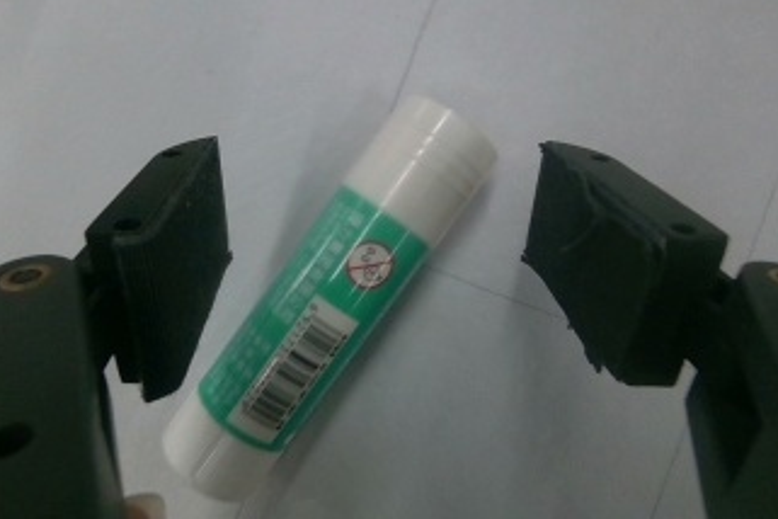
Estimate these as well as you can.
Find the distance between the glue stick and the camera. Reply in plain English.
109 mm or so.

Let's figure out how wide the glue stick is. Reply in plain English.
Best guess: 24 mm.

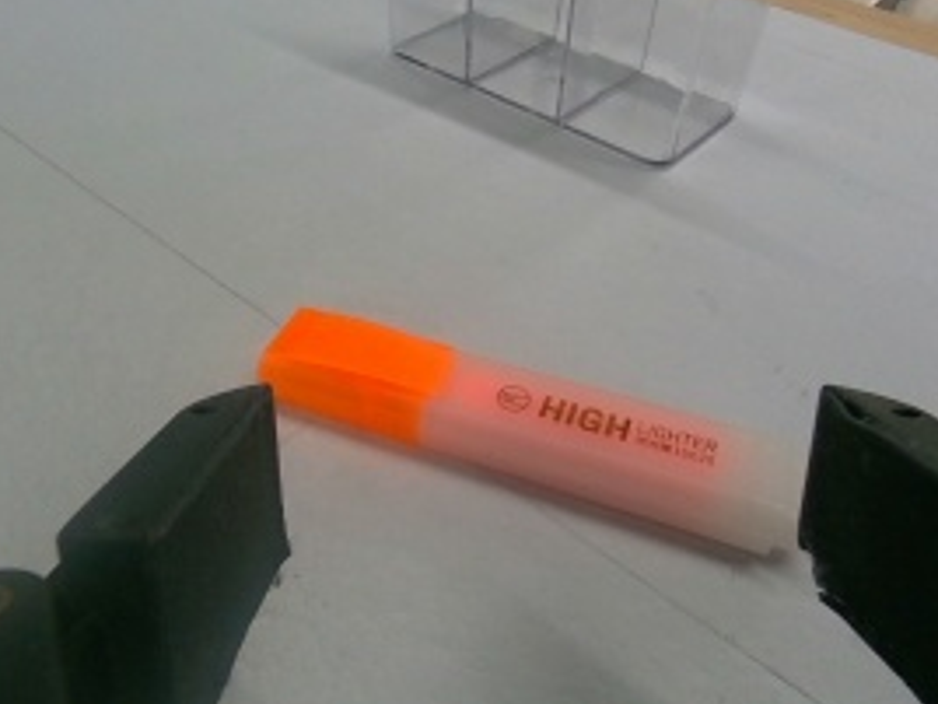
Find the distance between the orange highlighter and the camera. Reply in plain English.
157 mm or so.

Let's figure out how wide the orange highlighter is. Reply in plain English.
Best guess: 22 mm.

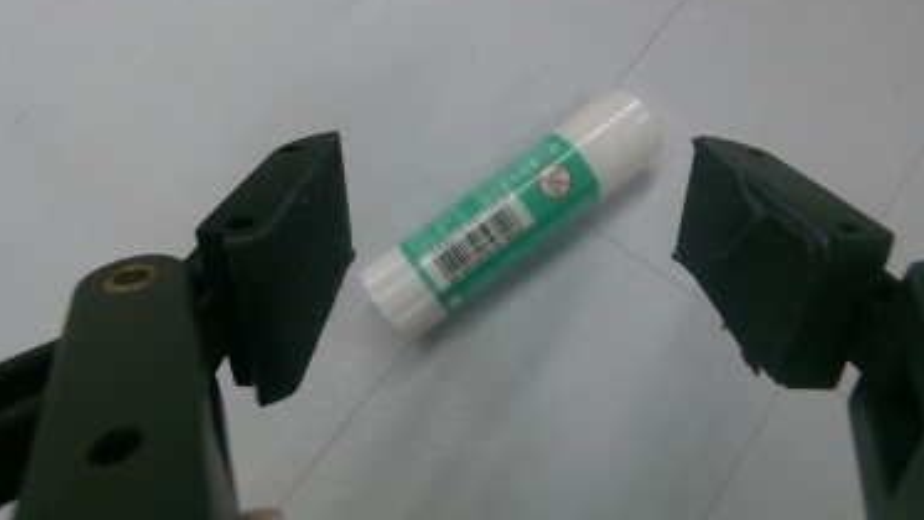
Find the distance between the green label and the camera. Reply in plain English.
150 mm or so.

Let's figure out how wide the green label is. Reply in plain English.
Best guess: 23 mm.

